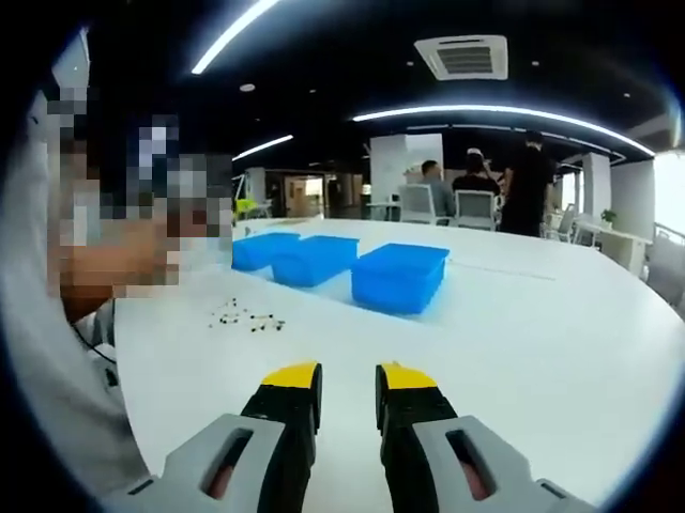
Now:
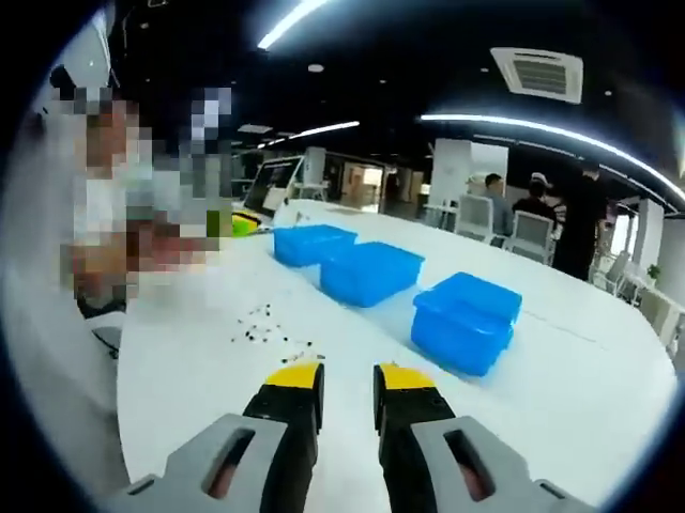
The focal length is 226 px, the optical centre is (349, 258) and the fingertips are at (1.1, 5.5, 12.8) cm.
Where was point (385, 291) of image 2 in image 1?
[330, 271]
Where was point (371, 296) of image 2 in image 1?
[319, 277]
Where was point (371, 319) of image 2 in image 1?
[321, 293]
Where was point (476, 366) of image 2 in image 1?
[413, 306]
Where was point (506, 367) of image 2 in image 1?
[443, 305]
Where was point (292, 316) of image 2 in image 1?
[255, 302]
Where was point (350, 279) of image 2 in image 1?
[299, 267]
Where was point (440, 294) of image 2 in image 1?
[372, 260]
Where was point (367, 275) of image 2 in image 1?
[312, 261]
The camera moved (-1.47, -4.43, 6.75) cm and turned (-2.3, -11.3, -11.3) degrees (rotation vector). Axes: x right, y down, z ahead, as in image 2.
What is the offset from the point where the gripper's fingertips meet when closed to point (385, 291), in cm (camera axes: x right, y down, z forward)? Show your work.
In image 1: (330, 271)
Lens distortion: small
Corrected for the turn = (330, 271) rotated by (2.3, 11.3, 11.3) degrees = (373, 262)
Disparity in y = 262 − 291 = -29 px
Pixels from centre = 262 − 258 = 4 px
Depth = (focal length × move down − pixels from centre × move ahead) ÷ disparity = (226 × (-4.43) − 4 × 6.75) ÷ (-29) = (-1001.18 − 27) ÷ (-29) = -1028.18 ÷ (-29) = 35.5 cm
Right of the camera ≈ 5.9 cm
Down from the camera ≈ 5.3 cm
Offset = (right, down, depth) − fingertips = (5.9, 5.3, 35.5) − (1.1, 5.5, 12.8) = (4.8, -0.2, 22.7) cm
Would the fingertips close on that exact spot? no
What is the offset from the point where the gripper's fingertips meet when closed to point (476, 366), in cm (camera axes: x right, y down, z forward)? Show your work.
In image 1: (413, 306)
Lens distortion: too large to triangulate
Estimated depth ≈ 19.4 cm
Right of the camera ≈ 13.7 cm
Down from the camera ≈ 11.6 cm
Offset = (right, down, depth) − fingertips = (13.7, 11.6, 19.4) − (1.1, 5.5, 12.8) = (12.6, 6.1, 6.6) cm
Would the fingertips close on that exact spot? no
